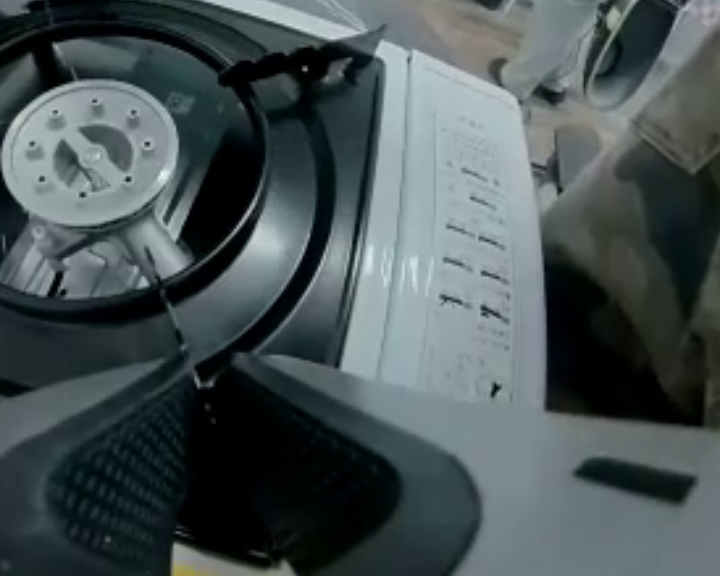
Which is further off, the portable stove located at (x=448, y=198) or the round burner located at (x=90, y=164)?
The portable stove
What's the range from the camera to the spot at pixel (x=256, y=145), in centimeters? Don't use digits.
Fourteen centimetres
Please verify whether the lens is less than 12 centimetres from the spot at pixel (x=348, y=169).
Nope
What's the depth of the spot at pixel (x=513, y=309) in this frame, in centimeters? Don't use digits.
Sixteen centimetres
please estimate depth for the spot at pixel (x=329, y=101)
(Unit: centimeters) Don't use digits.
Sixteen centimetres
